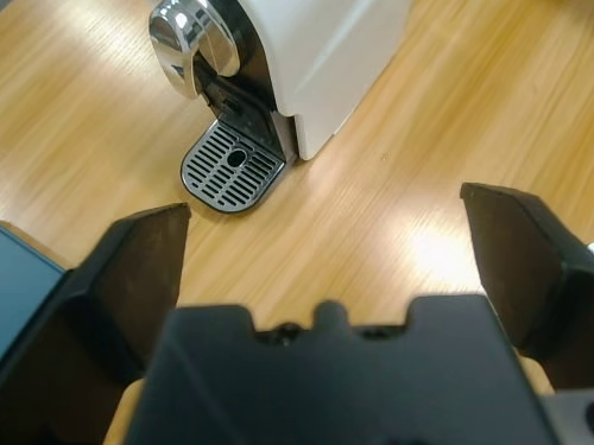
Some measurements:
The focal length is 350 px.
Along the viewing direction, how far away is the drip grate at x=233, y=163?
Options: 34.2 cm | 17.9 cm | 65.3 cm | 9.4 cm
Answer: 34.2 cm
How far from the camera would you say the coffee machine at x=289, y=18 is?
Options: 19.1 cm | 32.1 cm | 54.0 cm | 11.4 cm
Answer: 19.1 cm
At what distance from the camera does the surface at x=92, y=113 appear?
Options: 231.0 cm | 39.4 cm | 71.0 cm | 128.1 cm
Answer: 39.4 cm
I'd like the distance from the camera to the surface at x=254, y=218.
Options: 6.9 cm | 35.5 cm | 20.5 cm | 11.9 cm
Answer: 35.5 cm
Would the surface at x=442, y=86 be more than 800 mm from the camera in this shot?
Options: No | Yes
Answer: No
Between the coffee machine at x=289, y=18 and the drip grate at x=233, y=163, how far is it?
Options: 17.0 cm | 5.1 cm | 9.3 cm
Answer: 17.0 cm
